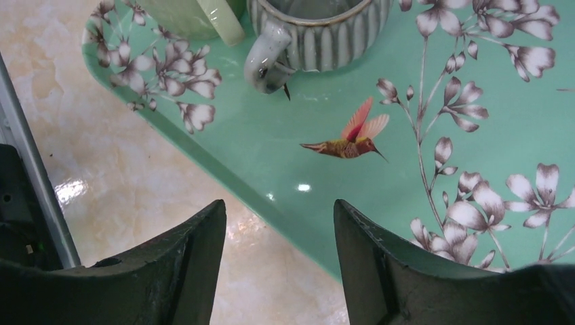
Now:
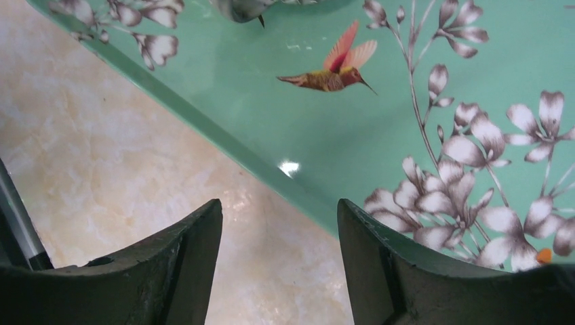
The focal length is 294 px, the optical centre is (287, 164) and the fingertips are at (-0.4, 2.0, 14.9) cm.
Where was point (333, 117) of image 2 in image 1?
[349, 181]
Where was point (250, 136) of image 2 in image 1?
[272, 193]
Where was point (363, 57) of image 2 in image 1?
[376, 129]
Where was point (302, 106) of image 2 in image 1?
[320, 170]
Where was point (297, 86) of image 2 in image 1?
[317, 152]
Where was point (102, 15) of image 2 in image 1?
[152, 86]
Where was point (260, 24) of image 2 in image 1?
[286, 96]
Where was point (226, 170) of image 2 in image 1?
[252, 224]
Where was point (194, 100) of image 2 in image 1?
[226, 161]
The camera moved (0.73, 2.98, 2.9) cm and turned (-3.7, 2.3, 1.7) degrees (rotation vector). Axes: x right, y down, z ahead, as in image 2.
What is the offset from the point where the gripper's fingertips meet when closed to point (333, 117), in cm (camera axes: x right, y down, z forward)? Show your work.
Match in image 1: (349, 181)
Lens distortion: small
Without the rotation = (349, 181) rotated by (3.7, -2.3, -1.7) degrees = (337, 160)
Parallax in y = 160 - 117 = 43 px
Pixels from centre = 160 - 164 = -4 px
Depth = (focal length · move down - pixels from centre · move ahead) / parallax = (294 · 2.98 - (-4) · 2.9) / 43 = (876.12 - (-11.6)) / 43 = 887.72 / 43 = 20.6 cm
Right of the camera = (x - centre x) · depth / focal length = (333 - 287) · 20.6 / 294 = 3.2 cm
Down from the camera = (y - centre y) · depth / focal length = (117 - 164) · 20.6 / 294 = -3.3 cm
Offset = (right, down, depth) - fingertips = (3.2, -3.3, 20.6) - (-0.4, 2.0, 14.9) = (3.6, -5.3, 5.7) cm
Between the fingers? no
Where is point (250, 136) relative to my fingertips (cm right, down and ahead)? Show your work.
Match in image 1: (272, 193)
Lens distortion: small
Without the rotation = (272, 193) rotated by (3.7, -2.3, -1.7) degrees = (261, 175)
Parallax in y = 175 - 136 = 39 px
Pixels from centre = 175 - 164 = 11 px
Depth = (focal length · move down - pixels from centre · move ahead) / parallax = (294 · 2.98 - 11 · 2.9) / 39 = (876.12 - 31.9) / 39 = 844.22 / 39 = 21.6 cm
Right of the camera = (x - centre x) · depth / focal length = (250 - 287) · 21.6 / 294 = -2.7 cm
Down from the camera = (y - centre y) · depth / focal length = (136 - 164) · 21.6 / 294 = -2.1 cm
Offset = (right, down, depth) - fingertips = (-2.7, -2.1, 21.6) - (-0.4, 2.0, 14.9) = (-2.3, -4.1, 6.7) cm
Between the fingers? no
